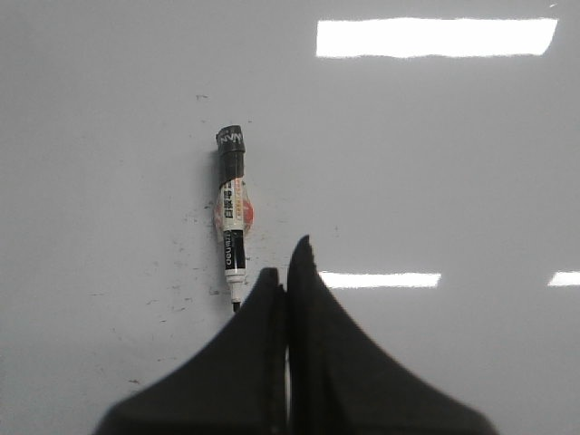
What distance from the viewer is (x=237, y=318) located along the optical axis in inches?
3.70

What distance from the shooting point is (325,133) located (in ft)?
1.209

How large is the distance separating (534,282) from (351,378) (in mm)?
336

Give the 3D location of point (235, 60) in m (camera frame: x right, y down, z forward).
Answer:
(-0.047, -0.116, 0.379)

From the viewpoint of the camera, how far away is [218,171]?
35.6 centimetres

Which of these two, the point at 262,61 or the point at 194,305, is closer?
the point at 194,305

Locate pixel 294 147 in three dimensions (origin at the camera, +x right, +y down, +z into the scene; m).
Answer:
(0.003, -0.041, 0.364)

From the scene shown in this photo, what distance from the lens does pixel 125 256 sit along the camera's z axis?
337mm

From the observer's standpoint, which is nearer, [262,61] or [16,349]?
[16,349]

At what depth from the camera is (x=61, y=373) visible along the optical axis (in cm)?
31.5

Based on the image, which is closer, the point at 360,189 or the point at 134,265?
the point at 134,265

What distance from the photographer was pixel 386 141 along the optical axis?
370 millimetres

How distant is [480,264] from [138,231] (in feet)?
0.876

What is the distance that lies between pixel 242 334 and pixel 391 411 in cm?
3.4

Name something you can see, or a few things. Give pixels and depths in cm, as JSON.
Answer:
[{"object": "marker", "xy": [233, 213], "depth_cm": 32.3}]

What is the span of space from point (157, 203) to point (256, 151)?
8.9 centimetres

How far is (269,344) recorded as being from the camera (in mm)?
82

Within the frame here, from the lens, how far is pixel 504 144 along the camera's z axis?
0.374 m
